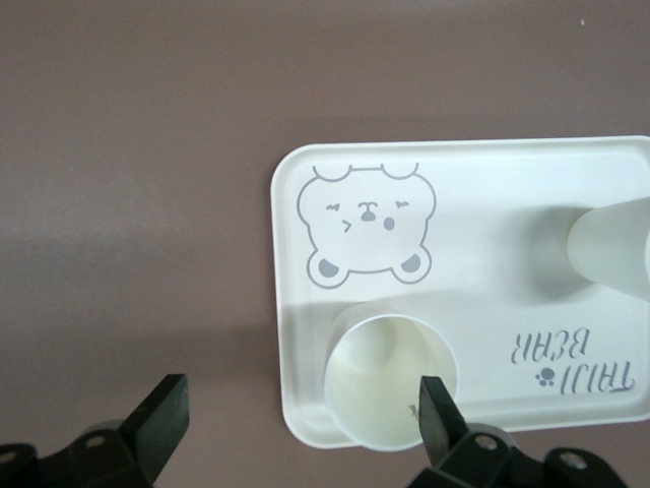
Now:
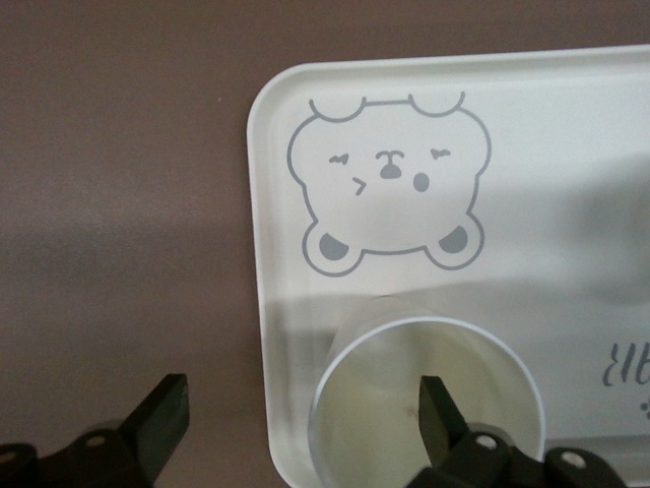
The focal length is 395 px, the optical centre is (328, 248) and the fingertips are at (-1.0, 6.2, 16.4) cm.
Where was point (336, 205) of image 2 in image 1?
[330, 239]
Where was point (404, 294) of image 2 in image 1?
[377, 301]
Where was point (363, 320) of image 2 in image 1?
[349, 319]
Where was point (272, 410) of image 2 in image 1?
[285, 385]
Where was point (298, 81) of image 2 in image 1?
[307, 154]
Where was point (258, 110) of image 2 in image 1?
[279, 173]
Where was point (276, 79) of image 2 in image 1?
[294, 153]
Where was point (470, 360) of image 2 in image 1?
[420, 345]
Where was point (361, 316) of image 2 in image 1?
[347, 316]
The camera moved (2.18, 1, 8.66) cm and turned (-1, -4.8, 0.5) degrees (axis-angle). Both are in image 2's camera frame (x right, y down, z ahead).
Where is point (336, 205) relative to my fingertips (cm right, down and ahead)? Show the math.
In image 1: (330, 239)
Lens distortion: small
Corrected for the turn = (330, 239) rotated by (1, 4.8, -0.5) degrees = (363, 232)
Parallax in x = 363 - 336 = 27 px
Pixels from centre = 363 - 328 = 35 px
Depth = (focal length · move right - pixels from centre · move ahead) / parallax = (395 · 2.18 - 35 · 8.66) / 27 = (861.1 - 303.1) / 27 = 558 / 27 = 20.7 cm
Right of the camera = (x - centre x) · depth / focal length = (336 - 328) · 20.7 / 395 = 0.4 cm
Down from the camera = (y - centre y) · depth / focal length = (205 - 248) · 20.7 / 395 = -2.3 cm
Offset = (right, down, depth) - fingertips = (0.4, -2.3, 20.7) - (-1.0, 6.2, 16.4) = (1.4, -8.5, 4.3) cm
Between the fingers? no
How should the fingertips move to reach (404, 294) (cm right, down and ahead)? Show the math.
In image 1: (377, 301)
Lens distortion: small
Corrected for the turn = (377, 301) rotated by (1, 4.8, -0.5) degrees = (411, 294)
Parallax in x = 411 - 404 = 7 px, too small to triangulate
Estimated depth ≈ 20.6 cm
Right of the camera = (x - centre x) · depth / focal length = (404 - 328) · 20.6 / 395 = 4.0 cm
Down from the camera = (y - centre y) · depth / focal length = (294 - 248) · 20.6 / 395 = 2.4 cm
Offset = (right, down, depth) - fingertips = (4.0, 2.4, 20.6) - (-1.0, 6.2, 16.4) = (5.0, -3.8, 4.2) cm
Between the fingers? no
